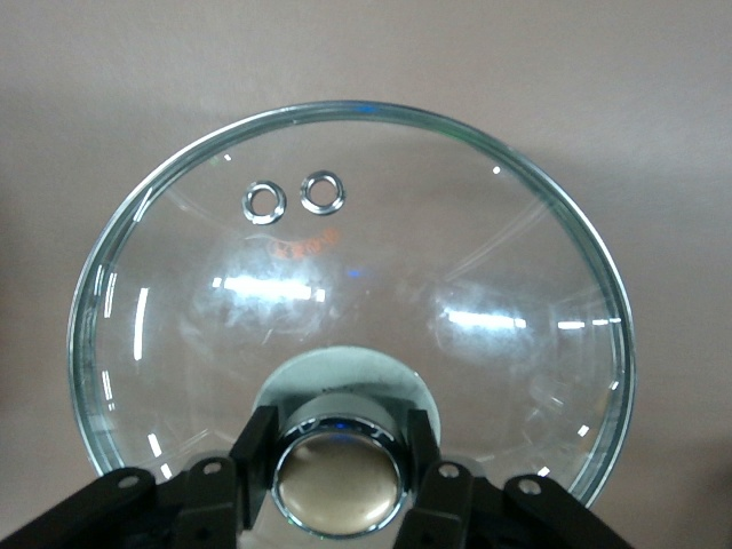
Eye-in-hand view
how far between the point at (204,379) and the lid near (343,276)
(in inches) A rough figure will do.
roughly 4 inches
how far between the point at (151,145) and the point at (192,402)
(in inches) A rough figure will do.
roughly 8 inches
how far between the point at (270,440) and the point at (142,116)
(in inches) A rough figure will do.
roughly 11 inches
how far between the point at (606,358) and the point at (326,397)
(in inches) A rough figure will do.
roughly 5 inches
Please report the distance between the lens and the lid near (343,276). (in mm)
roughly 255 millimetres
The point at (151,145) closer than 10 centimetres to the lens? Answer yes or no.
no
